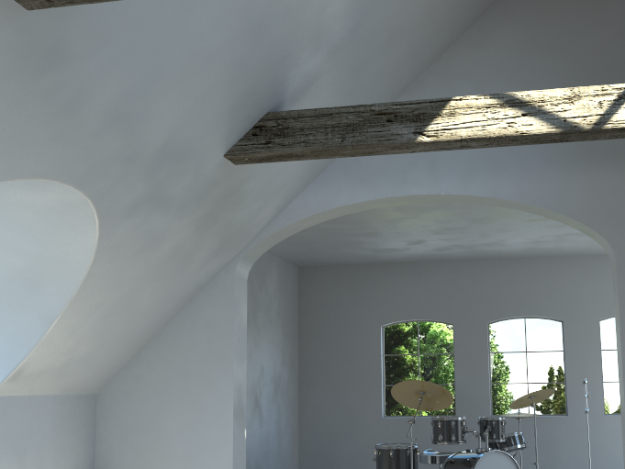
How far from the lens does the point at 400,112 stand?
14.2 ft

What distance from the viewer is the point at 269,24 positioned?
12.8ft

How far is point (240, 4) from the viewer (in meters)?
3.64

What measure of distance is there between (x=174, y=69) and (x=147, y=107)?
220 mm

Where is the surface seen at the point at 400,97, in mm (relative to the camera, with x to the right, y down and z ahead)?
(615, -950, 5669)

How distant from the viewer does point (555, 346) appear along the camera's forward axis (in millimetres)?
10092

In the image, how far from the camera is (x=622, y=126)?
4013 millimetres

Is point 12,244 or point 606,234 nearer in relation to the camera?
point 12,244

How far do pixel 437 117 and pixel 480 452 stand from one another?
4.65m

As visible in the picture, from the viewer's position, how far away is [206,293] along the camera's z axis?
19.0 ft

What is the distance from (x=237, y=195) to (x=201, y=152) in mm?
730

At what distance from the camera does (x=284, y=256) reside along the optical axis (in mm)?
10139

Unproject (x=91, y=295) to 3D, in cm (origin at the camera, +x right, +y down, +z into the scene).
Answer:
(-124, 35, 470)

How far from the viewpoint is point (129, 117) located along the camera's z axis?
12.1 feet

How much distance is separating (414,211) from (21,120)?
482 cm

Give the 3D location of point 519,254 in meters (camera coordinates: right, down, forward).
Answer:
(2.60, 0.25, 10.06)

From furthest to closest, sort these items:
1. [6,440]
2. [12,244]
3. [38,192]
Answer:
[6,440] > [12,244] > [38,192]

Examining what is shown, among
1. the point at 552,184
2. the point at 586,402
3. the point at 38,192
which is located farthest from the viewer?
the point at 586,402

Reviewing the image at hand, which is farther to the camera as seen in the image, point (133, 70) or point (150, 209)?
point (150, 209)

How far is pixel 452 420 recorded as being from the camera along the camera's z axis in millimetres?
7905

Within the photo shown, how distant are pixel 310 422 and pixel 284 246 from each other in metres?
2.64

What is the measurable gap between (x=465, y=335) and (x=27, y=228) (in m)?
7.07

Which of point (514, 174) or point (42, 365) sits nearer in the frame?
point (42, 365)
